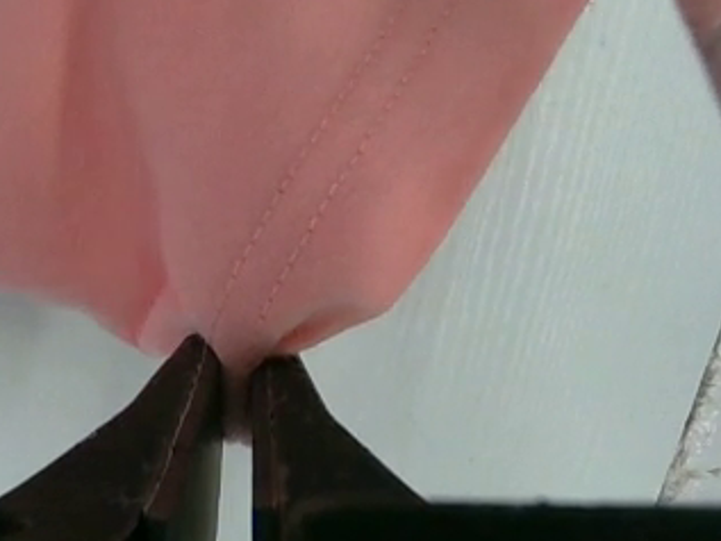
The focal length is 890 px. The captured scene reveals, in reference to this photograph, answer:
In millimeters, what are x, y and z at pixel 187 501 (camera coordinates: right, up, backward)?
(-16, -21, -79)

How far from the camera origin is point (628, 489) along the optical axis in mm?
307

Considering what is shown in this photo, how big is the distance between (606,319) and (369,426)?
3.17 inches

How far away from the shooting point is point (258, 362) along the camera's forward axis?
133 millimetres

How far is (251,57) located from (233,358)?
54 mm

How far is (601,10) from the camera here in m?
0.237

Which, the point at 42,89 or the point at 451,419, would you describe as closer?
the point at 42,89

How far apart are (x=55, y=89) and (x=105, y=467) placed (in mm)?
90

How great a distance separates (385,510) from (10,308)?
0.586 ft

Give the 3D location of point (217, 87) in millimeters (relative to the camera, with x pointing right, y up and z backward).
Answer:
(-25, 32, -152)

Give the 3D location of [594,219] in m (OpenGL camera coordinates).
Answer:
(0.066, 0.015, -0.260)

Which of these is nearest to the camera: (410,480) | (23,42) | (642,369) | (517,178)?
(23,42)

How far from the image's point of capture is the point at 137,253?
0.161m

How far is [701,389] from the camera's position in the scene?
12.02 inches

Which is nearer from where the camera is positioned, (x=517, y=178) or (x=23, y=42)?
(x=23, y=42)

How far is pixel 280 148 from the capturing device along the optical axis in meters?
0.150

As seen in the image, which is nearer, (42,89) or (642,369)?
(42,89)

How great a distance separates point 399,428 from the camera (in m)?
0.255

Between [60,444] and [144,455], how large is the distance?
134 millimetres

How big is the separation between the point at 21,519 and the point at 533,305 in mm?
205

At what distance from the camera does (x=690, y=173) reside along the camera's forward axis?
270 mm

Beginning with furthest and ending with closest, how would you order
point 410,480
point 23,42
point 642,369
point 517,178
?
1. point 642,369
2. point 410,480
3. point 517,178
4. point 23,42

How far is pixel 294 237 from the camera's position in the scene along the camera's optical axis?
14.7 centimetres
